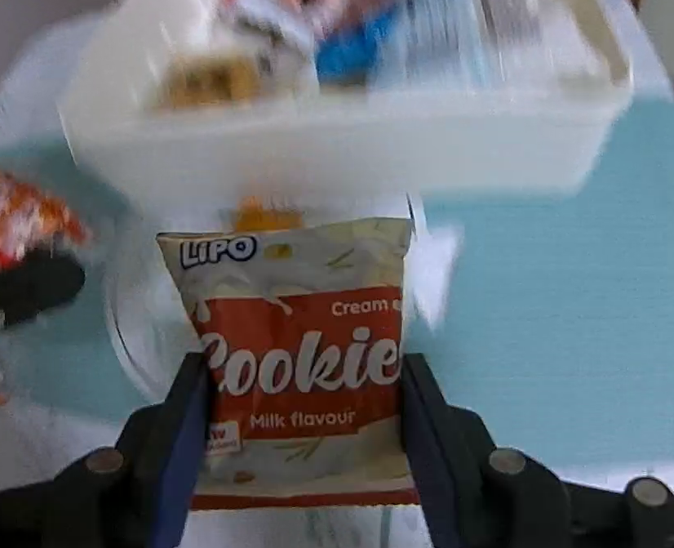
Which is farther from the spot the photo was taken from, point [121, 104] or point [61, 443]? point [121, 104]
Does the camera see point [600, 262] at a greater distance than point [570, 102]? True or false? true
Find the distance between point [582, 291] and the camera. 23.7 centimeters
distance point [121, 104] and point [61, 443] 23.1 centimeters
